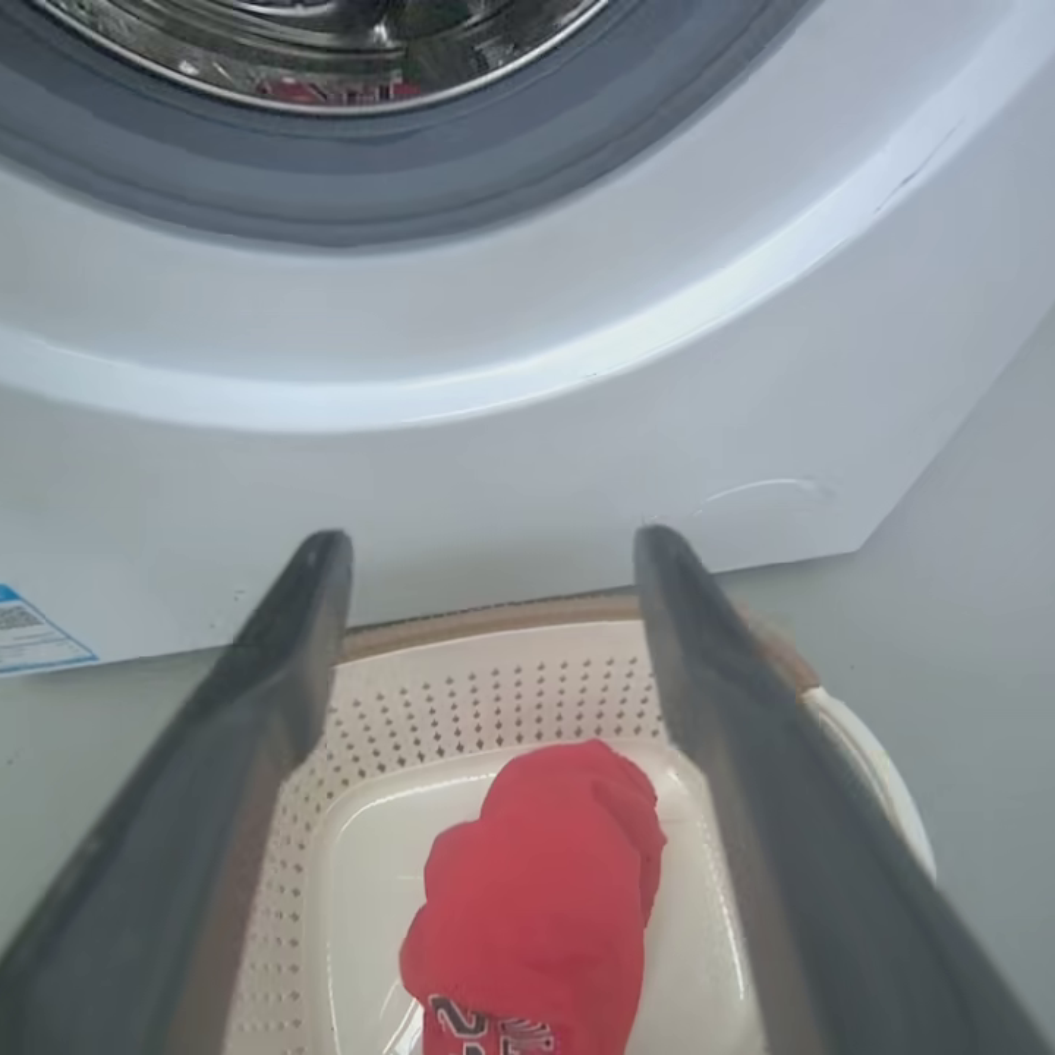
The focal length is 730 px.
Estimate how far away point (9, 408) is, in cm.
28.6
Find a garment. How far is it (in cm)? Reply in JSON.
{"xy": [537, 896], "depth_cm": 34.1}
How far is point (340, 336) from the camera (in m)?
0.31
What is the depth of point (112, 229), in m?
0.26
